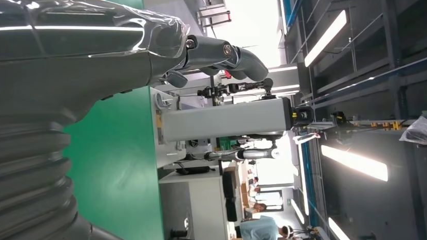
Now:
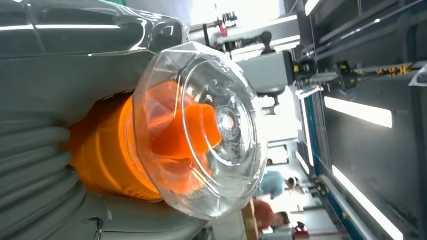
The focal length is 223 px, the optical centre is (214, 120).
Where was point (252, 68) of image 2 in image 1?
[252, 111]
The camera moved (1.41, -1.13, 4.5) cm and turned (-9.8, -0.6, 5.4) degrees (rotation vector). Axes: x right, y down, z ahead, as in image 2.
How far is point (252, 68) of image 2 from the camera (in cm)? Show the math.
Match in image 1: (252, 111)
Lens distortion: small
Corrected for the turn = (252, 111) rotated by (9.8, 0.6, -5.4) degrees = (252, 68)
Parallax in x = 252 − 252 = 0 px, too small to triangulate
Depth by eye ≈ 143.3 cm
